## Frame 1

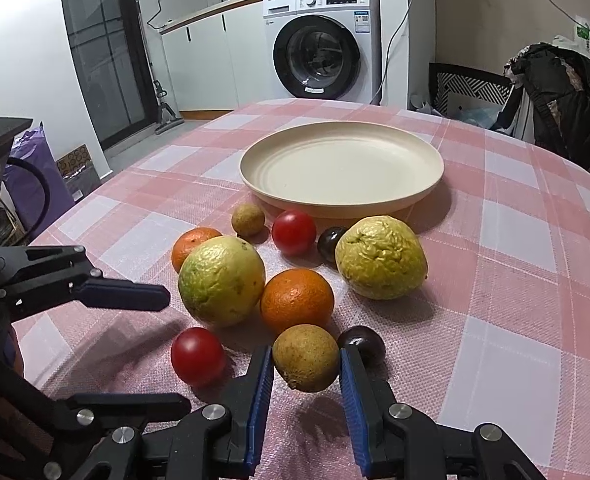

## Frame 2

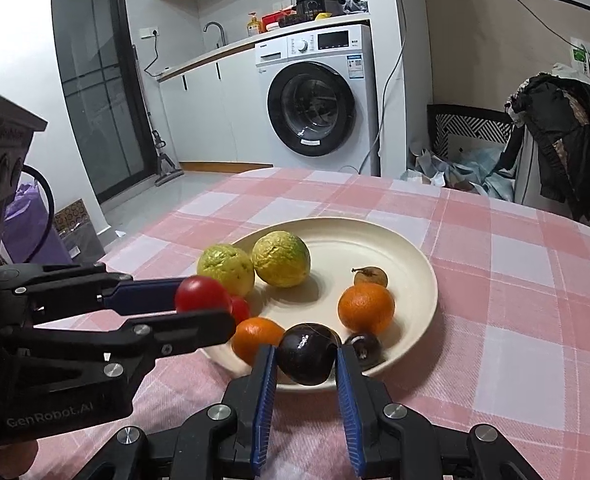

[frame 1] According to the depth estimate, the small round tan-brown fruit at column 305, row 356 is 104 mm from the camera.
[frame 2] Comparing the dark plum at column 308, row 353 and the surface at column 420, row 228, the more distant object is the surface at column 420, row 228.
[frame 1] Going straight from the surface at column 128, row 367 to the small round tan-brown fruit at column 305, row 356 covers 125 mm.
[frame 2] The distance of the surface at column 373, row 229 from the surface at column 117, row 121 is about 2543 mm.
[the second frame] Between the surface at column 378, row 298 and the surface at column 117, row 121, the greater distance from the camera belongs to the surface at column 117, row 121.
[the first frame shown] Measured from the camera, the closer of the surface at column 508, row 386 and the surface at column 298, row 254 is the surface at column 508, row 386.
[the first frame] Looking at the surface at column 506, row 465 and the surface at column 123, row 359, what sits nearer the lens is the surface at column 506, row 465.
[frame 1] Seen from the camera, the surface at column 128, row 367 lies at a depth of 156 mm.
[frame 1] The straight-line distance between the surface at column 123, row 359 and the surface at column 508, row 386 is 231 mm.
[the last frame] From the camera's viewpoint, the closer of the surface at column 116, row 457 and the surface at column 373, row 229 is the surface at column 116, row 457.
